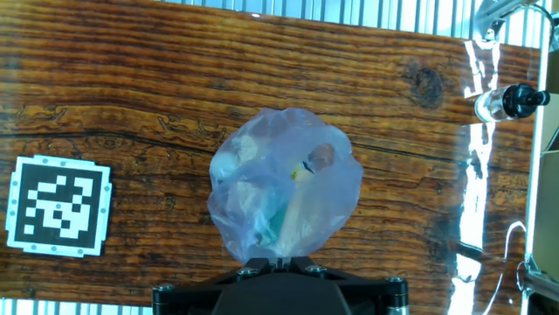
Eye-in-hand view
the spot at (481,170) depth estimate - 83.1 centimeters
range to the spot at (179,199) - 77.1 centimeters
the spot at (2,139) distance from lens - 73.7 centimeters
